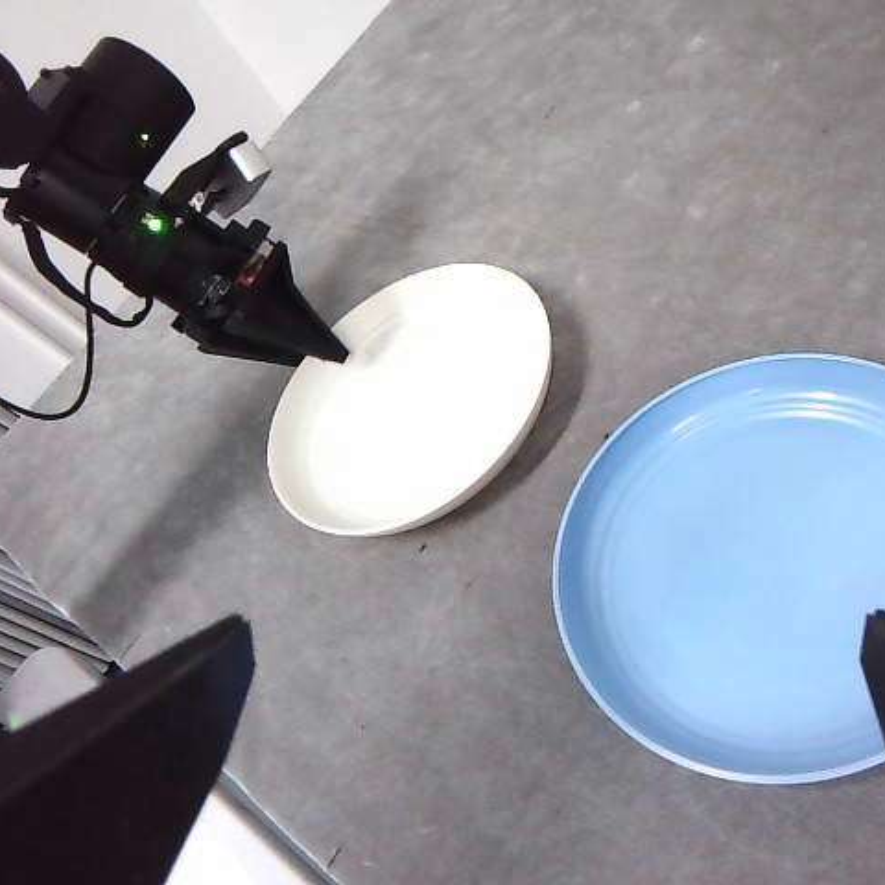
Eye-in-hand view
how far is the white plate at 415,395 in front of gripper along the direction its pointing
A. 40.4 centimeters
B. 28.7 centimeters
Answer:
A
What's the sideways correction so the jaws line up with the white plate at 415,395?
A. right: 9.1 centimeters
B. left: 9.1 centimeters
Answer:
B
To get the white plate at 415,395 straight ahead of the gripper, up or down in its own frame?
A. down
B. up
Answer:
A
